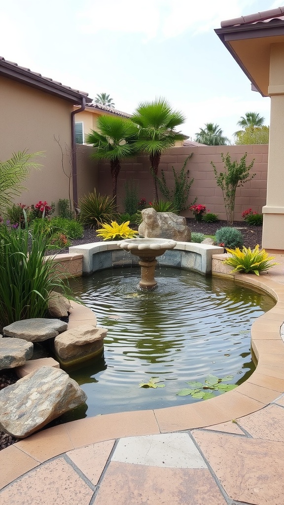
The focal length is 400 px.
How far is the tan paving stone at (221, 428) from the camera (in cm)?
219.1
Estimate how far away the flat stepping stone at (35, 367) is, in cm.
297.5
